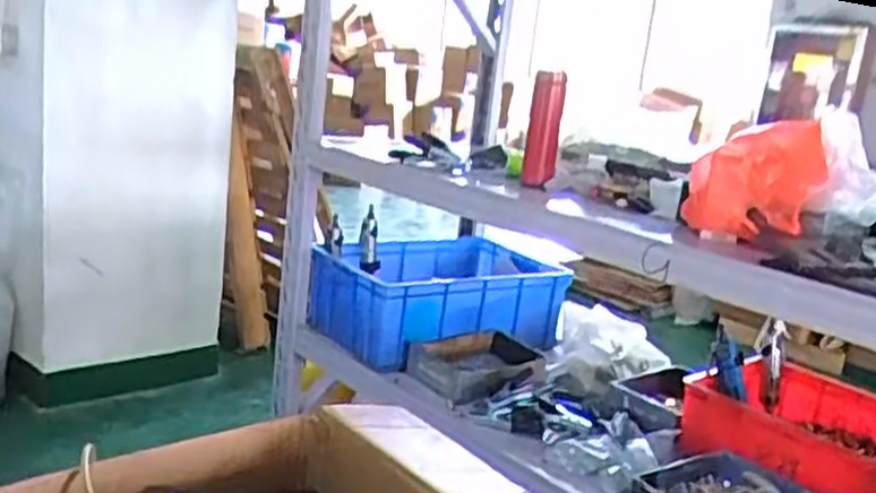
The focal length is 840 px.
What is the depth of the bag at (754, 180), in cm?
122.5
